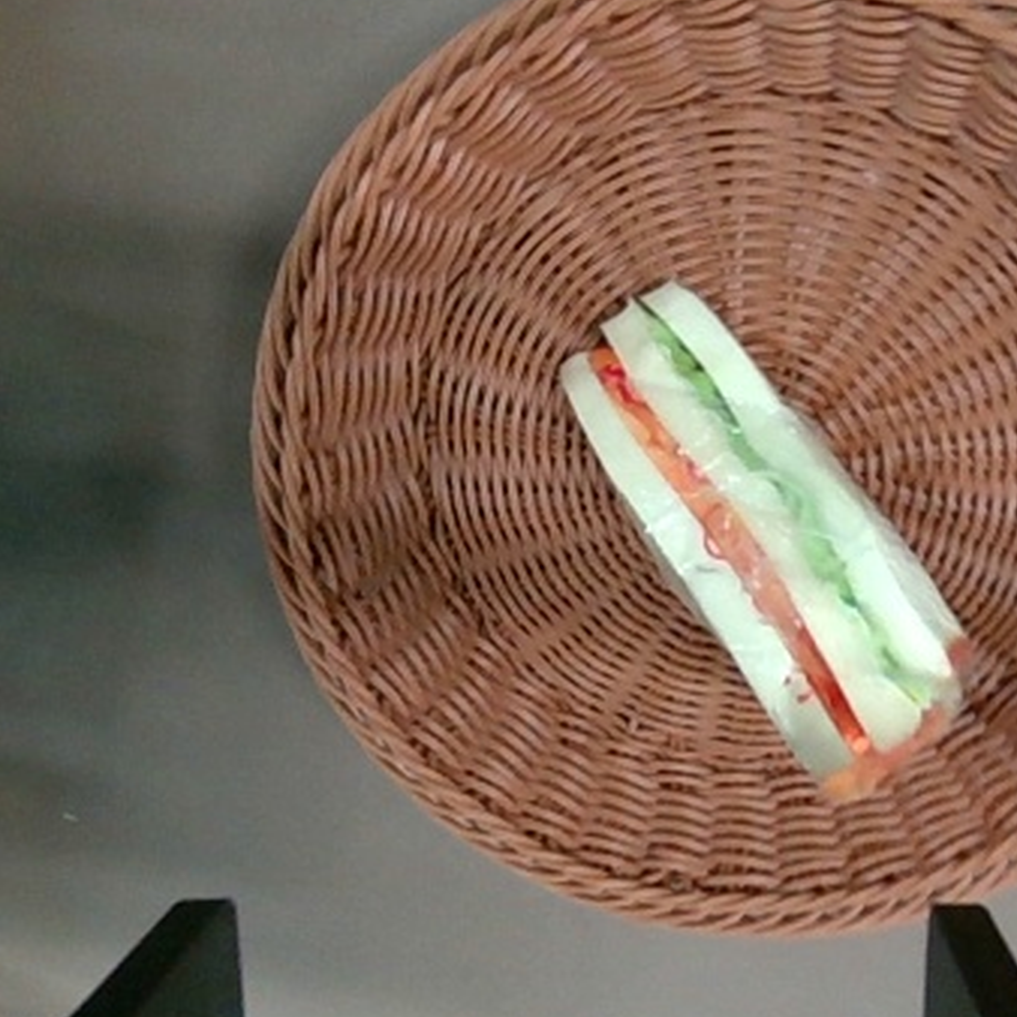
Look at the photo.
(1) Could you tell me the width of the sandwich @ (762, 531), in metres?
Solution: 0.051
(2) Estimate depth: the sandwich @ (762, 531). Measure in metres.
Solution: 0.293
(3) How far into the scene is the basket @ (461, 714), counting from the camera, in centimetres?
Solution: 38.1
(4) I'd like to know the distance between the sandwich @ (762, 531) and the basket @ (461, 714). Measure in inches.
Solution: 5.5
